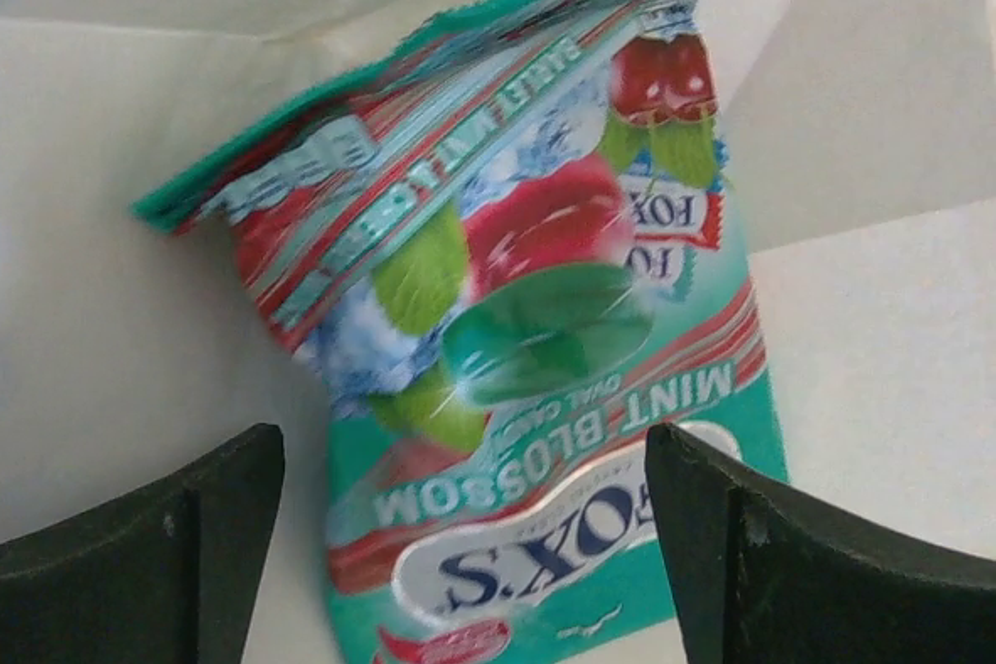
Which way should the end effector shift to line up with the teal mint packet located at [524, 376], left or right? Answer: right
